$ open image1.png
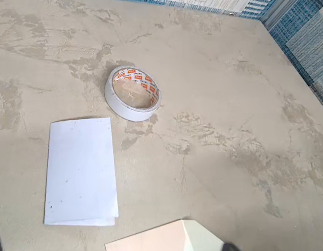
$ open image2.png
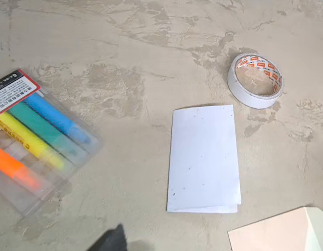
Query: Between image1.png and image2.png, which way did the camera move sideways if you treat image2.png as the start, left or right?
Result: Right.
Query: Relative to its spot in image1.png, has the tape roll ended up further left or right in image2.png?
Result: Right.
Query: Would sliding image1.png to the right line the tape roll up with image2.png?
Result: Yes.
